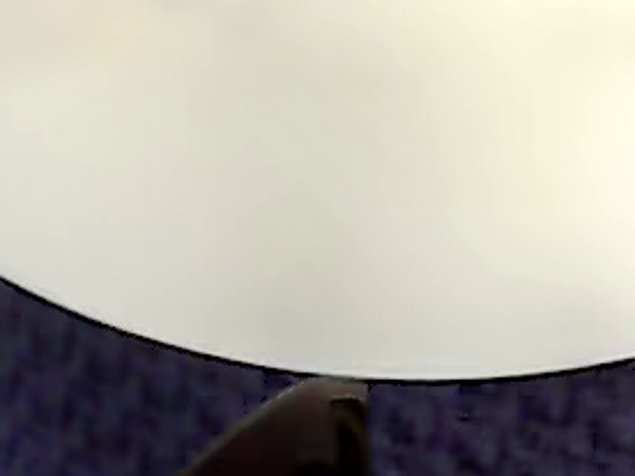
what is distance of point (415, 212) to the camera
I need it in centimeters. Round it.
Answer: 16 cm.
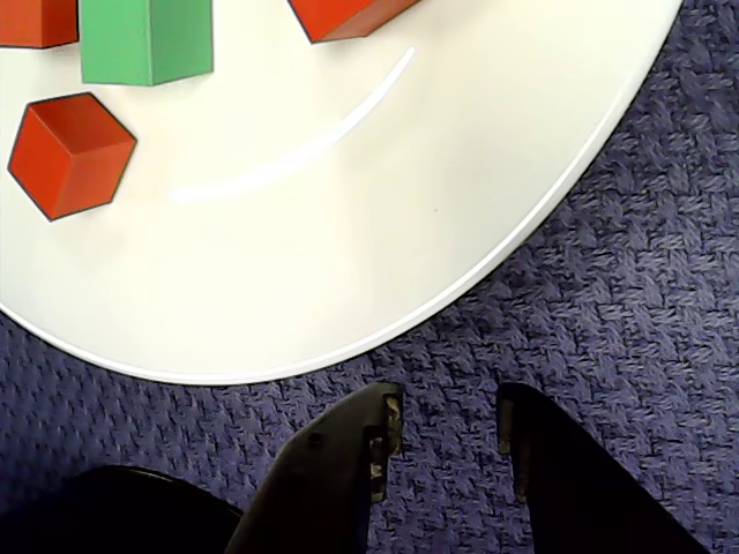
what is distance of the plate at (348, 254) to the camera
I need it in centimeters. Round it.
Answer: 13 cm.
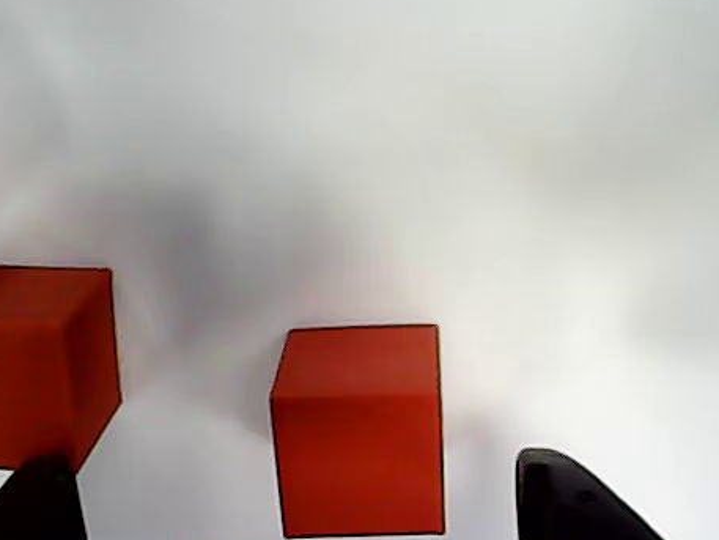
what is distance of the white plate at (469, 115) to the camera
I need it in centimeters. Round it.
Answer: 11 cm.
